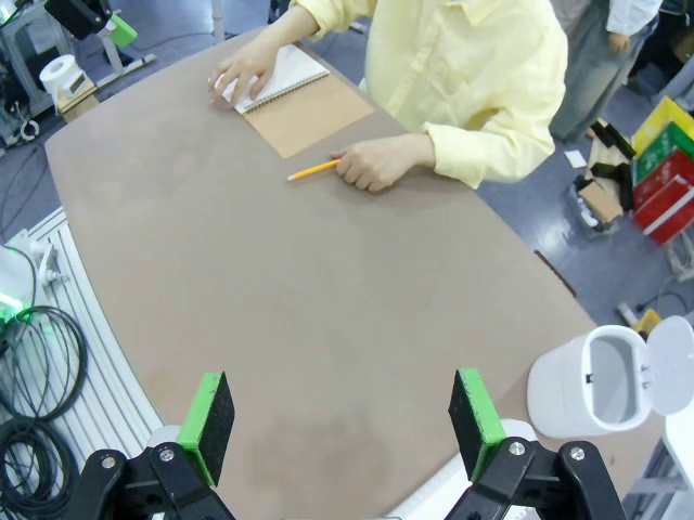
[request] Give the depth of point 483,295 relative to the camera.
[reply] 22.3 inches
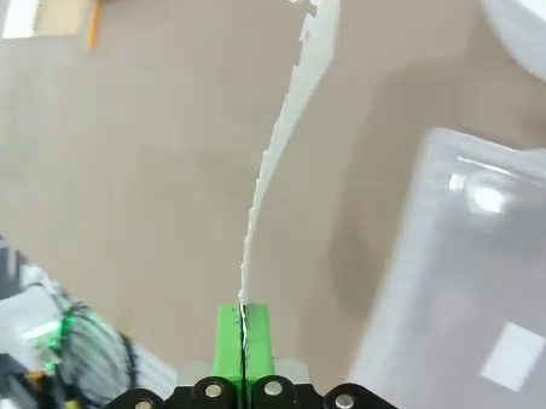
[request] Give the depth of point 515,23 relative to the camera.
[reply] 8.0 inches
